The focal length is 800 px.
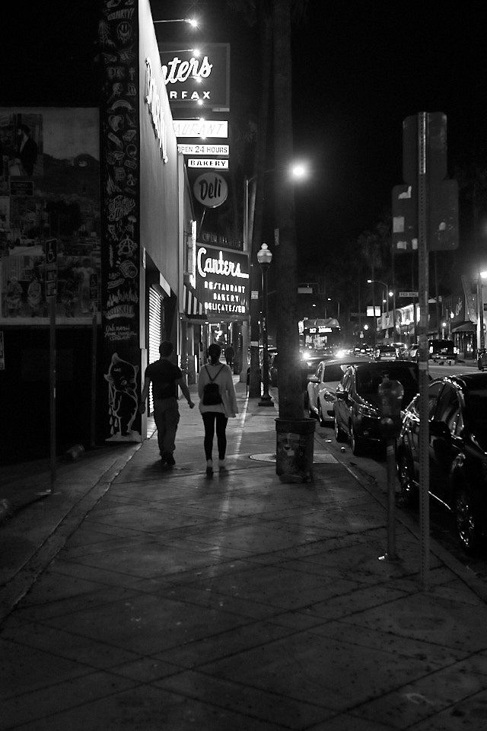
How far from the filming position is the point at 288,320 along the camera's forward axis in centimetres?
1229

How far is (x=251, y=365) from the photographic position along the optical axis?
28.3 m

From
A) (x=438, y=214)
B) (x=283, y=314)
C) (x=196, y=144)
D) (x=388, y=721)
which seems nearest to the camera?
(x=388, y=721)

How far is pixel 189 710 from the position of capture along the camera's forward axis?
3.88 m

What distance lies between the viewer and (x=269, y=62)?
26203 mm

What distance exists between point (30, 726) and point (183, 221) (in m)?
26.3

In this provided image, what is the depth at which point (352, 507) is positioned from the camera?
8.88 meters

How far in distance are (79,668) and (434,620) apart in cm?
227

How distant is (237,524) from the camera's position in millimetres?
7977

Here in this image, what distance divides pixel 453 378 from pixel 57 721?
5.97 meters

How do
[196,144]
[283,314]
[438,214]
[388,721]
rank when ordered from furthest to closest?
[196,144] → [283,314] → [438,214] → [388,721]

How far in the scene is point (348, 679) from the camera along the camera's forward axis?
4246 mm

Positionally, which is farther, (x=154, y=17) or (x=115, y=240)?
(x=154, y=17)

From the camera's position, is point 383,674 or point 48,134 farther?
point 48,134

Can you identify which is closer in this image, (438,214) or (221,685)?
(221,685)

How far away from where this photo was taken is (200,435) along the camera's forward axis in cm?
1656

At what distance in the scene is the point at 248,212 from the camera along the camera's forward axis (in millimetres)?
36594

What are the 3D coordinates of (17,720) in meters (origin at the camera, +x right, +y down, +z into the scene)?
(-1.07, 1.69, 3.78)

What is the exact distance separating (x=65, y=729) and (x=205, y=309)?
2581 centimetres

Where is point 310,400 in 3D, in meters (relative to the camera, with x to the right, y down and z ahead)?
(1.86, 0.97, 22.30)

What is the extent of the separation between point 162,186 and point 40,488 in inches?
460

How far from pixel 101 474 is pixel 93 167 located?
20.1 feet

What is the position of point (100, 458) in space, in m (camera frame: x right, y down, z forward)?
(-2.27, 1.48, 12.62)
